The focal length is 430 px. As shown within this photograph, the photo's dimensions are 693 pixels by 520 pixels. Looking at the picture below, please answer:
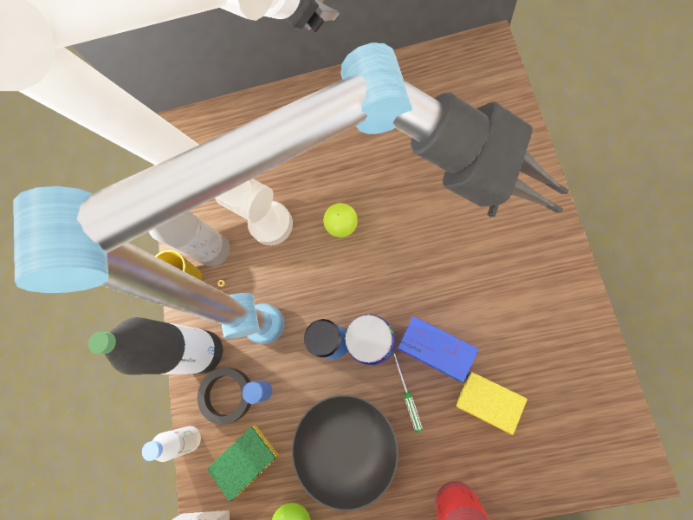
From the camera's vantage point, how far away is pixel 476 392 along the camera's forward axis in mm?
771

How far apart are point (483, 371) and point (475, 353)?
88mm

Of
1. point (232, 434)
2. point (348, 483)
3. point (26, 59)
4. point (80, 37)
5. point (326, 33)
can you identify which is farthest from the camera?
point (326, 33)

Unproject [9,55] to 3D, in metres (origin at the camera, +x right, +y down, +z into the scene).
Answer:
(-0.252, -0.153, 0.321)

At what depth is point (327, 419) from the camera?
0.811m

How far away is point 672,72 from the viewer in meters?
1.557

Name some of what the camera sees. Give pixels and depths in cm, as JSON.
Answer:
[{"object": "can", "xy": [325, 339], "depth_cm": 73.7}, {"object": "cylinder", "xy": [256, 392], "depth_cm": 79.3}, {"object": "bowl", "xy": [345, 452], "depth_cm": 79.8}, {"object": "box", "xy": [437, 349], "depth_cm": 74.8}]

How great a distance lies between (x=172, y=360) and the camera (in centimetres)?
70.6

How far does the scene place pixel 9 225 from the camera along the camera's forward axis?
180.6cm

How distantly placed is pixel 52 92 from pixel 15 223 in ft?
0.442

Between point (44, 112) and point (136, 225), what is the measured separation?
6.856 feet

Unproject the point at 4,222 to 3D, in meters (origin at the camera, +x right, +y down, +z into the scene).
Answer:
(-1.447, -0.160, 1.814)

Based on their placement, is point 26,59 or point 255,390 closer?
point 26,59

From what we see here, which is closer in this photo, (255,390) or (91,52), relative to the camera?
(255,390)

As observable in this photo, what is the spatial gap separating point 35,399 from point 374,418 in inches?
57.87

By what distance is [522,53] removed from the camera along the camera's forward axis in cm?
166.3

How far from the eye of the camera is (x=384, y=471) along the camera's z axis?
0.763m

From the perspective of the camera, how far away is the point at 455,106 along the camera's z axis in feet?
1.440
